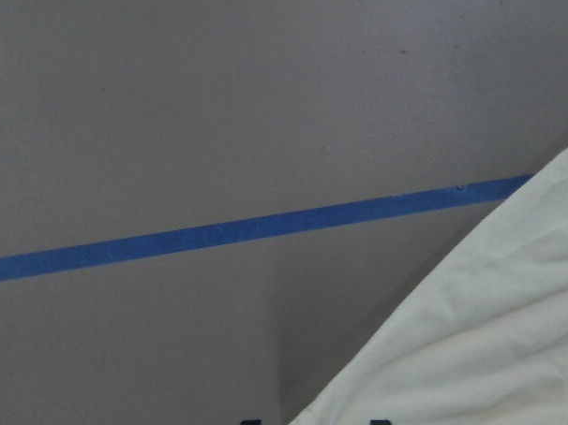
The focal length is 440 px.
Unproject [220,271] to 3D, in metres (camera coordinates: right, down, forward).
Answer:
(-0.027, 0.025, 0.189)

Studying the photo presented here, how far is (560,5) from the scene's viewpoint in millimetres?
242

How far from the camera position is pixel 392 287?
19.3 centimetres

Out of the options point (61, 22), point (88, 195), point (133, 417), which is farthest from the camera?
point (61, 22)

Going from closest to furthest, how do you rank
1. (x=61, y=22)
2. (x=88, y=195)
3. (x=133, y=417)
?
(x=133, y=417) < (x=88, y=195) < (x=61, y=22)

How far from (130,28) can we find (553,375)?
0.826 feet

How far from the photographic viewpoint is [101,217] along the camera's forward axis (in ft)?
0.626

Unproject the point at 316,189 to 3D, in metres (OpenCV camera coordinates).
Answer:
(0.015, -0.011, 0.202)

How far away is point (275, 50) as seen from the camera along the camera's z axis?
0.719ft

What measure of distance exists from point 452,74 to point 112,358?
209mm

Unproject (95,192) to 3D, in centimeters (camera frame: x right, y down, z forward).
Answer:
(-8.4, -0.9, 19.3)

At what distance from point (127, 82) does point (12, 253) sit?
92 mm

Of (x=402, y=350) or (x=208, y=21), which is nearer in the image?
(x=402, y=350)

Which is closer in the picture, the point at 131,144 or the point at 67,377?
the point at 67,377

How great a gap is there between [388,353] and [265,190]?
0.088 metres

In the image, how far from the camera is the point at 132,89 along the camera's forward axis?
0.207 metres

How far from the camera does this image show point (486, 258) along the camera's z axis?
195 mm

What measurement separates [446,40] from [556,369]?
0.548ft

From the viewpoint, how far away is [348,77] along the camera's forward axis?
219mm

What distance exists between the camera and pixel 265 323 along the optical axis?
185 millimetres

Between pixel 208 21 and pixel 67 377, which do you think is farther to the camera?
pixel 208 21

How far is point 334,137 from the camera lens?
0.688ft

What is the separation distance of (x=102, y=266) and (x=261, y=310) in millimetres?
70
